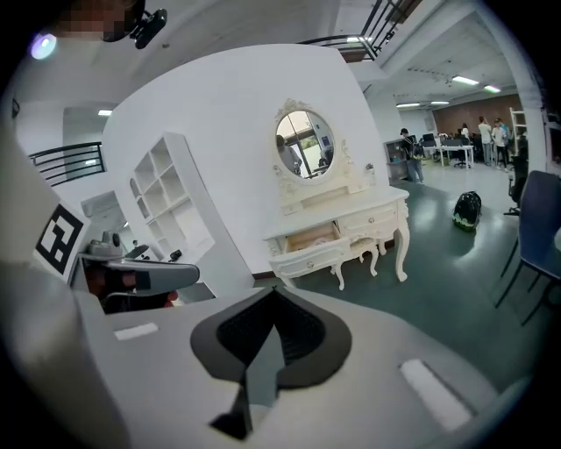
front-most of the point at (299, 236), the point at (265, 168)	the point at (299, 236)
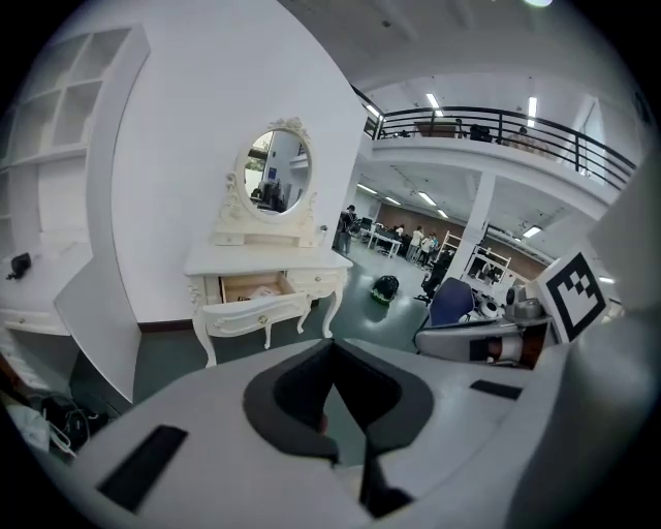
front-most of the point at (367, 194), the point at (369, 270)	the point at (369, 270)
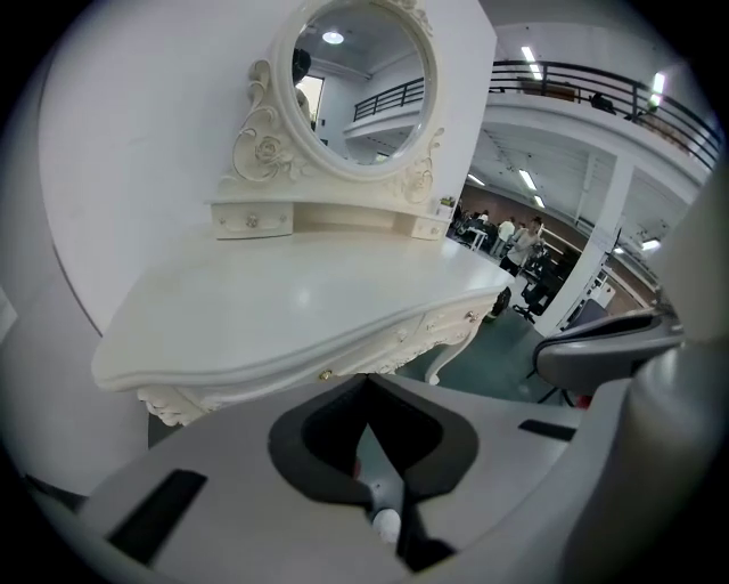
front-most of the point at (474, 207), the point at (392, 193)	the point at (392, 193)
